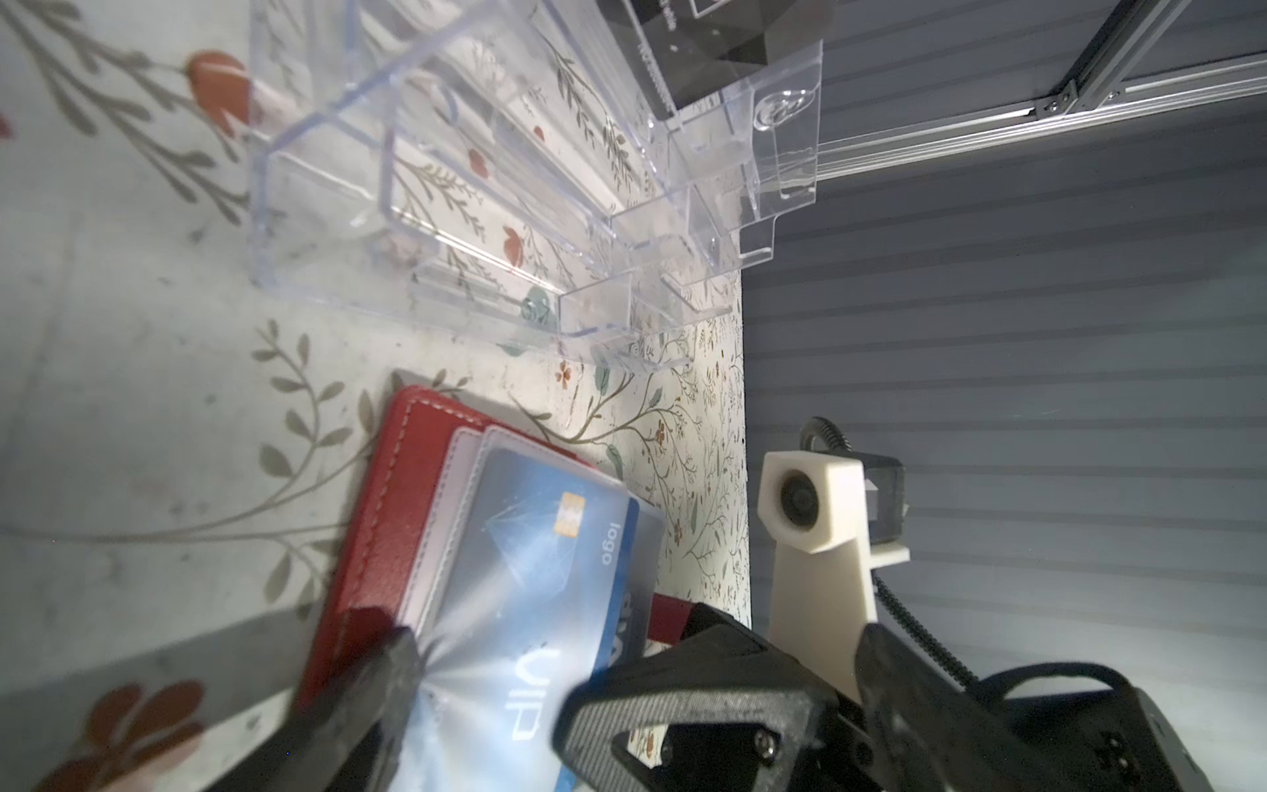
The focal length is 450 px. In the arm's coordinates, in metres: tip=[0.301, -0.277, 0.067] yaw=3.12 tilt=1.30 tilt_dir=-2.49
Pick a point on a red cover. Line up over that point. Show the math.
Red cover: pixel (384, 521)
Spot straight below the gripper: (500, 630)
Offset right in the picture ~ -0.027 m
Offset up in the picture ~ 0.025 m
Picture right, in the arm's axes = (cos(yaw), sin(yaw)) = (cos(3.12), sin(3.12)) = (-1.000, 0.022)
Picture up, in the arm's axes = (-sin(yaw), cos(yaw)) = (-0.022, -1.000)
Move = offset right * picture right + offset up * picture up = -0.027 * (-1.000, 0.022) + 0.025 * (-0.022, -1.000) = (0.026, -0.026) m
Goal = tip + move = (0.301, -0.277) + (0.026, -0.026) = (0.327, -0.303) m
Distance to move = sqrt(0.026**2 + (-0.026)**2) = 0.037 m
Already lined up (within 0.02 m)? 0.037 >= 0.02, so no
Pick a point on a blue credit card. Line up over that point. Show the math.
Blue credit card: pixel (549, 561)
Spot straight below the gripper: (500, 630)
Offset right in the picture ~ 0.015 m
Offset up in the picture ~ 0.013 m
Picture right, in the arm's axes = (cos(yaw), sin(yaw)) = (cos(3.12), sin(3.12)) = (-1.000, 0.022)
Picture up, in the arm's axes = (-sin(yaw), cos(yaw)) = (-0.022, -1.000)
Move = offset right * picture right + offset up * picture up = 0.015 * (-1.000, 0.022) + 0.013 * (-0.022, -1.000) = (-0.015, -0.013) m
Goal = tip + move = (0.301, -0.277) + (-0.015, -0.013) = (0.286, -0.290) m
Distance to move = sqrt((-0.015)**2 + (-0.013)**2) = 0.01985 m
Already lined up (within 0.02 m)? 0.01985 < 0.02, so yes
